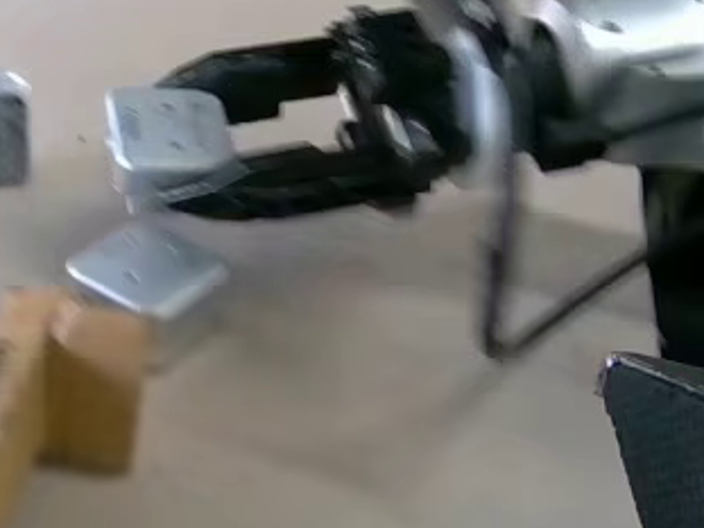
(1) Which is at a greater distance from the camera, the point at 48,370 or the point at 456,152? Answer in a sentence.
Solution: The more distant is the point at 456,152.
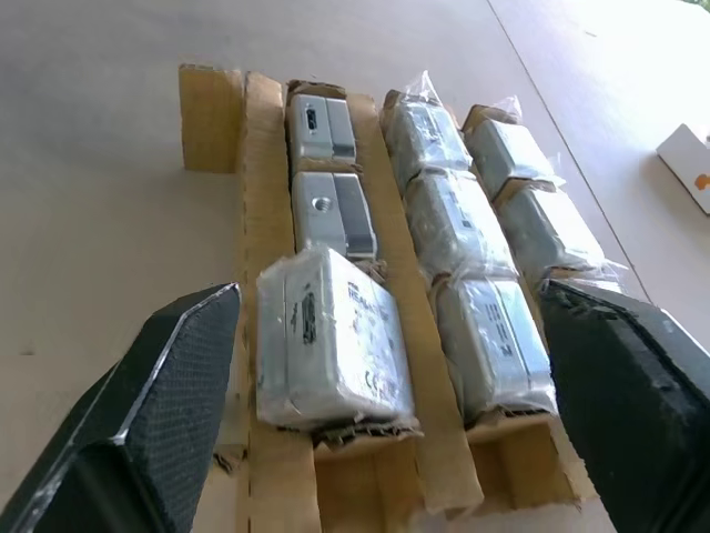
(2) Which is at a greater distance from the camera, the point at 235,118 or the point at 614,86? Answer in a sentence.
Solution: The more distant is the point at 614,86.
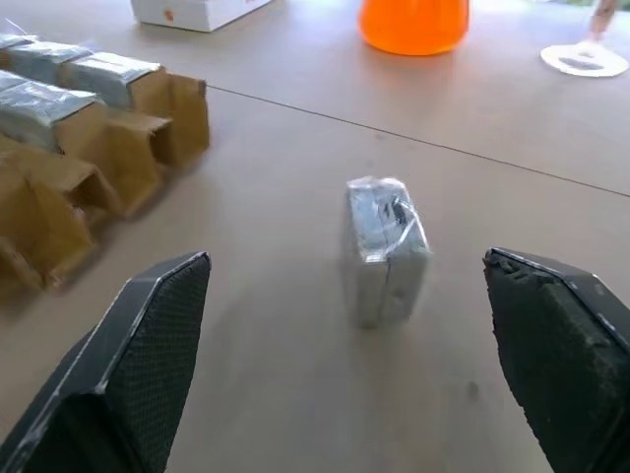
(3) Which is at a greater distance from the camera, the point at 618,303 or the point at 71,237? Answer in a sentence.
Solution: The more distant is the point at 71,237.
